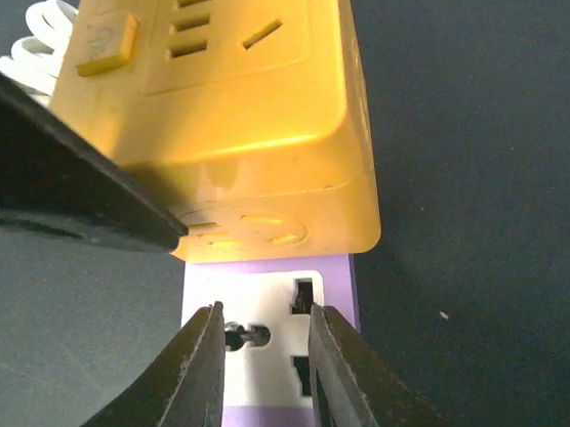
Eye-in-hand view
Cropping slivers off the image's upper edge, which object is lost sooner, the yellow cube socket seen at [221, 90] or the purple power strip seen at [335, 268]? The yellow cube socket.
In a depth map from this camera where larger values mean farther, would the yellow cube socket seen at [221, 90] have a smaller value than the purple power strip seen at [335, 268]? Yes.
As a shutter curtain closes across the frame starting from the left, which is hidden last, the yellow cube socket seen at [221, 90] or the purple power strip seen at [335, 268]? The purple power strip.
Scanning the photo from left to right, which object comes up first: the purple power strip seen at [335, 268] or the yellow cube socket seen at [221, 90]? The yellow cube socket.
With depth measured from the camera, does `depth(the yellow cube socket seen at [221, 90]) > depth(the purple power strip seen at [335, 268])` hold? No.
